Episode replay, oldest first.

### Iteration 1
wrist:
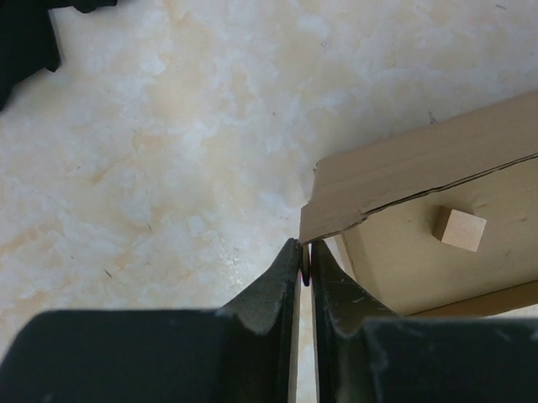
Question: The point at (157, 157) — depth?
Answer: 11.9 inches


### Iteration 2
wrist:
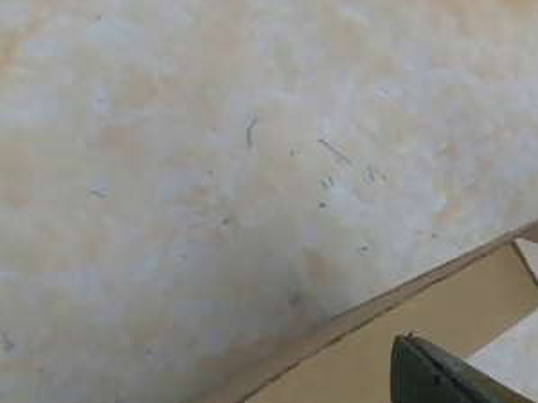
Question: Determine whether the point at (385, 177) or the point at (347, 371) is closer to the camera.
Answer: the point at (347, 371)

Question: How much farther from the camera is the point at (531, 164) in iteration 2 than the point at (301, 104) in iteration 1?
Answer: 10.8 inches


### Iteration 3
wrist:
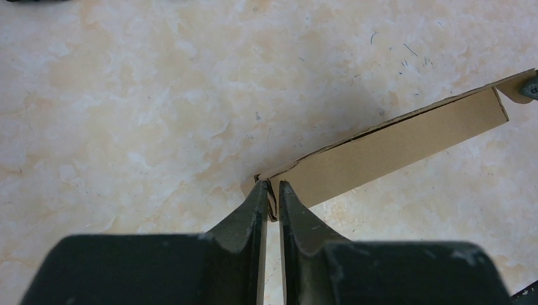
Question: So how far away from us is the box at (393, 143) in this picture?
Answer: 7.3 inches

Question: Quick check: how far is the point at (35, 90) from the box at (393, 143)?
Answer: 13.4 inches

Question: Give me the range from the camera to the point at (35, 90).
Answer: 10.8 inches

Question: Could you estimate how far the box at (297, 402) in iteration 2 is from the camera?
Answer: 9.6 inches

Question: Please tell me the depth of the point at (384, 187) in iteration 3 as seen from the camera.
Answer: 12.8 inches

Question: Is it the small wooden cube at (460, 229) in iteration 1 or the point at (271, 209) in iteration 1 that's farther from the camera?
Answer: the point at (271, 209) in iteration 1

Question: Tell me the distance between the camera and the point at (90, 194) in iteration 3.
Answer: 10.6 inches

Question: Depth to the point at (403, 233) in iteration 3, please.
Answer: 12.6 inches

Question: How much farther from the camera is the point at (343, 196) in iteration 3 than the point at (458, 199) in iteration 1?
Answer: 2.2 inches

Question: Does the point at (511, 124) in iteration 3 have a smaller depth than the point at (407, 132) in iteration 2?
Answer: yes

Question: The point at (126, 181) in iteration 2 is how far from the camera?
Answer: 15.9 inches

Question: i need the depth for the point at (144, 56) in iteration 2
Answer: 17.4 inches

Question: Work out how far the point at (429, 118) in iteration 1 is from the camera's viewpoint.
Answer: 10.2 inches

